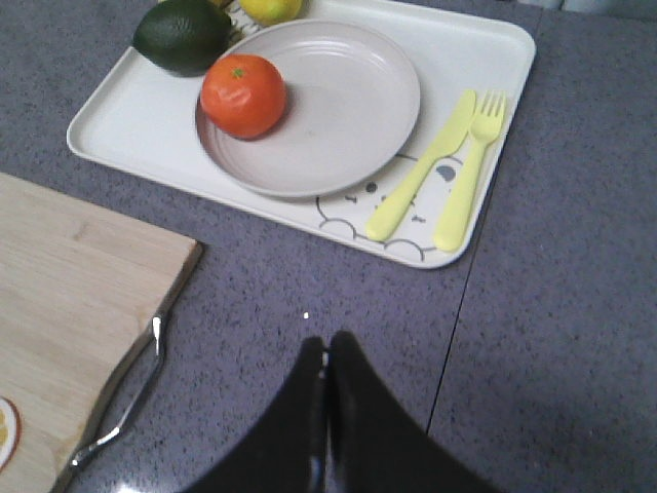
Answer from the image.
the camera and pixel (467, 195) more than 20 centimetres apart? True or false?

True.

the camera and pixel (570, 22) more than 80 centimetres apart? True or false?

False.

the camera and pixel (623, 450) more than 15 centimetres apart? True or false?

True.

the camera and pixel (490, 289) more than 80 centimetres apart? True or false?

False.

the camera and pixel (334, 197) more than 70 centimetres apart? True or false?

False.

